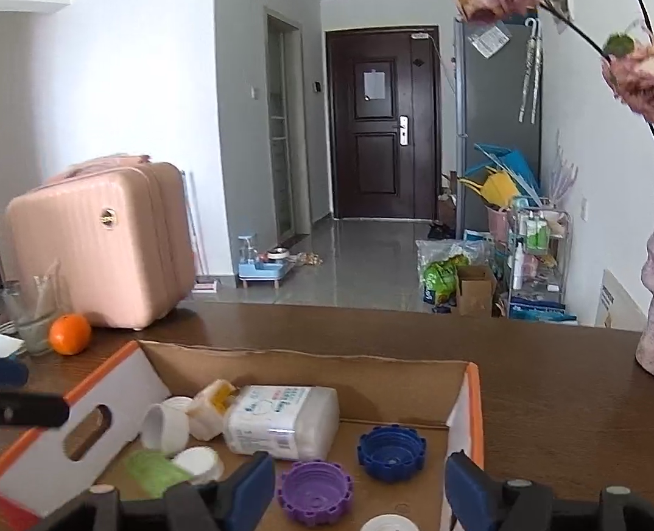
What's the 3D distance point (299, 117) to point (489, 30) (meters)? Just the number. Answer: 2.020
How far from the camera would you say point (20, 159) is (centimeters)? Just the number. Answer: 323.6
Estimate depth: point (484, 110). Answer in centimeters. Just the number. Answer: 271.5
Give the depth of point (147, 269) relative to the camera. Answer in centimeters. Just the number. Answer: 58.9
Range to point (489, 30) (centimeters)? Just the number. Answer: 252.2
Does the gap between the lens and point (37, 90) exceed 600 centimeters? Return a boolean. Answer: false
